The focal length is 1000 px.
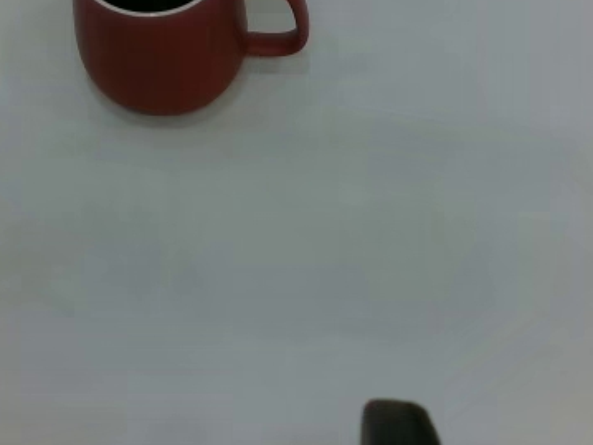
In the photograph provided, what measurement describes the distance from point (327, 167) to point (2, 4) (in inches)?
8.70

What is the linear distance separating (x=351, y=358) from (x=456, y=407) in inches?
2.18

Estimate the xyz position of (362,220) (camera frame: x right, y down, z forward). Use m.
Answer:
(0.035, -0.001, 0.541)

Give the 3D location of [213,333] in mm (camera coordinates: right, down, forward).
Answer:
(-42, 56, 507)

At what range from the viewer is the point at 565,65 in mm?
596

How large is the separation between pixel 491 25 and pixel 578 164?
102 mm

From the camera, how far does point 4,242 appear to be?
0.521m

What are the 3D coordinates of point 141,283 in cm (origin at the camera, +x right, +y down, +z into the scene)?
(-8.0, 3.2, 51.6)

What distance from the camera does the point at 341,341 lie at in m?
0.510

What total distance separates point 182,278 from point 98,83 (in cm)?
12.3

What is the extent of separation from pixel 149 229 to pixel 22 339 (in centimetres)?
8.7

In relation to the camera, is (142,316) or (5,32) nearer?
(142,316)

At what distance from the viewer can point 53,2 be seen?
0.593 meters

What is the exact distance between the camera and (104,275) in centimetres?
51.6

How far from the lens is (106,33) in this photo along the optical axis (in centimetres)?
50.3

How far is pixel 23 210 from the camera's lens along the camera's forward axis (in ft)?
1.739

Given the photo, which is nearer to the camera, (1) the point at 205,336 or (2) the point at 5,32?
(1) the point at 205,336

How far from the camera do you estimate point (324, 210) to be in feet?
1.778

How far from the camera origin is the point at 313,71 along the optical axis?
0.583 meters

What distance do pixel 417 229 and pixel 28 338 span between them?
8.26 inches

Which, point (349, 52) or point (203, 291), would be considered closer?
point (203, 291)
